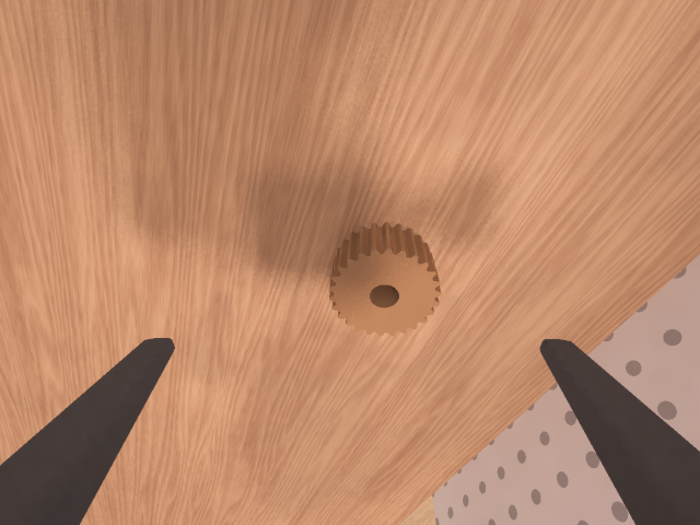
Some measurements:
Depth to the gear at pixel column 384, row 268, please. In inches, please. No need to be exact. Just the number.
5
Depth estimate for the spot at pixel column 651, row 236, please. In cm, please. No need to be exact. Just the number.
13
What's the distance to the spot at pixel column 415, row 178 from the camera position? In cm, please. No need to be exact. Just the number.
13
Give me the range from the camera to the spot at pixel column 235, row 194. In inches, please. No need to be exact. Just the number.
5
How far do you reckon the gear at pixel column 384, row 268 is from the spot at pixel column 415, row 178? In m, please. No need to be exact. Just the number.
0.03
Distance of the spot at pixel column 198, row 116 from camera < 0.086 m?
No.
